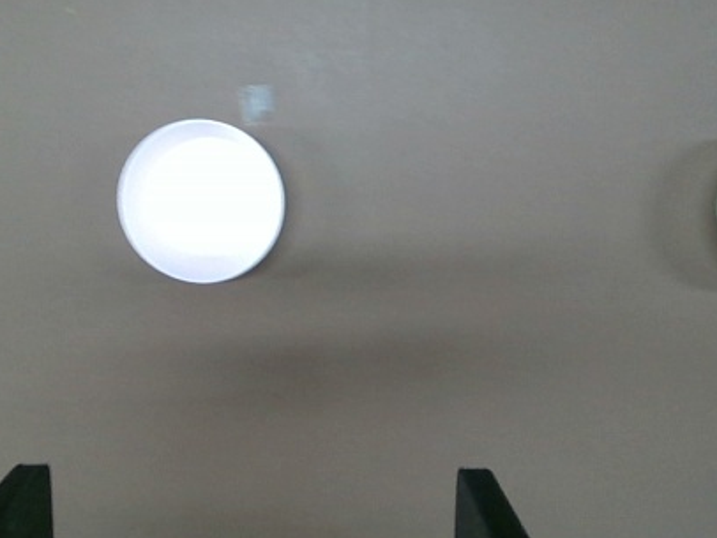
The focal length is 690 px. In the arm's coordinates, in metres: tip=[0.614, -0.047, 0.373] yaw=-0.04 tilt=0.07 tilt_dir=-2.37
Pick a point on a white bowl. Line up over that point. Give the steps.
White bowl: pixel (198, 184)
Going straight down, the gripper lands at: (312, 233)
Error right in the picture ≈ -0.089 m
Error up in the picture ≈ 0.039 m
Picture right, in the arm's axes = (cos(yaw), sin(yaw)) = (cos(-0.04), sin(-0.04)) = (0.999, -0.040)
Picture up, in the arm's axes = (-sin(yaw), cos(yaw)) = (0.040, 0.999)
Move = error right * picture right + error up * picture up = -0.089 * (0.999, -0.040) + 0.039 * (0.040, 0.999) = (-0.087, 0.043) m
New position = tip + move = (0.614, -0.047) + (-0.087, 0.043) = (0.527, -0.004) m
Distance to move = sqrt((-0.087)^2 + 0.043^2) = 0.097 m
Lined up already (within 0.02 m)? 0.097 >= 0.02, so no
